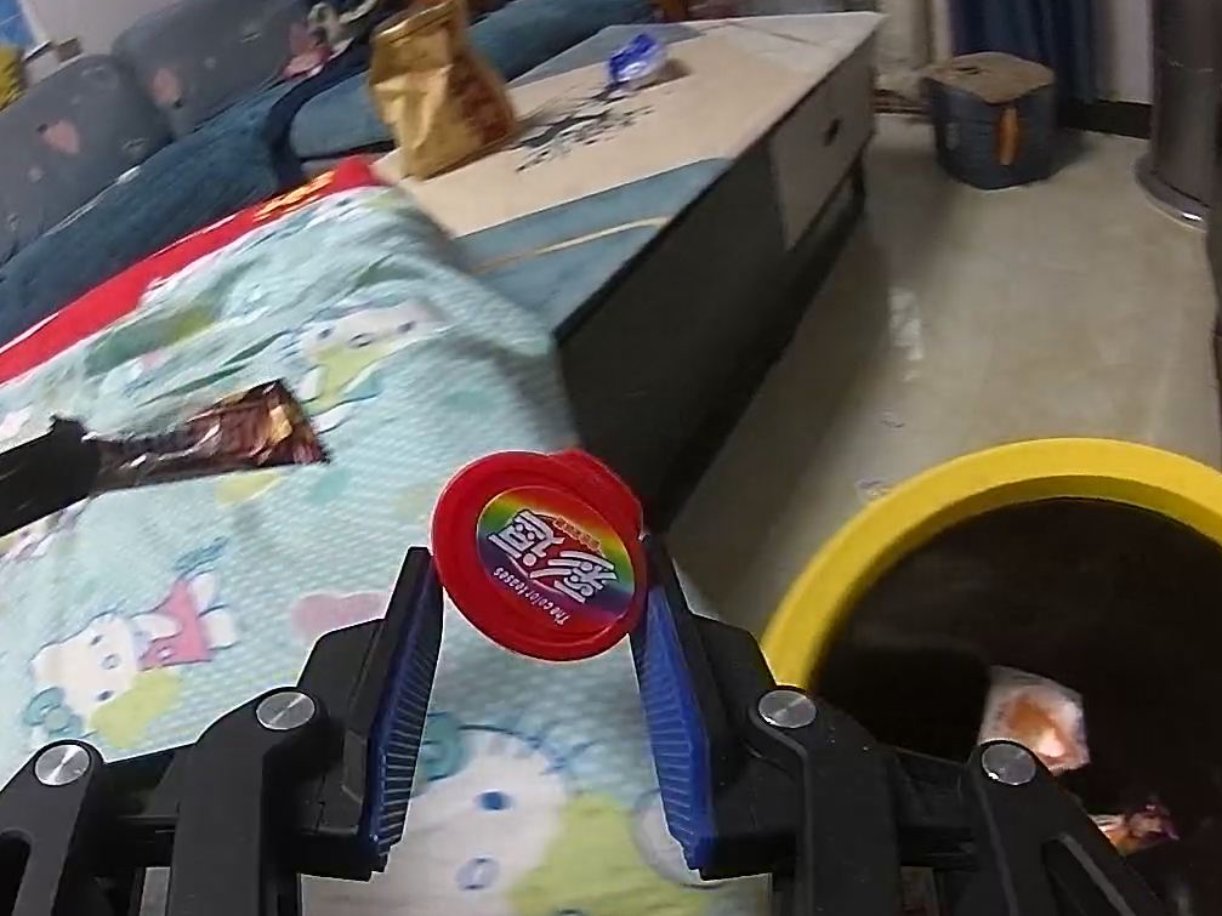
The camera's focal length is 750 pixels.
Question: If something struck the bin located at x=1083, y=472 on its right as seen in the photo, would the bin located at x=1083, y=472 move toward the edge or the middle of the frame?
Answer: the middle

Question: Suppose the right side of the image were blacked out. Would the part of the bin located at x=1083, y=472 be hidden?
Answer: yes

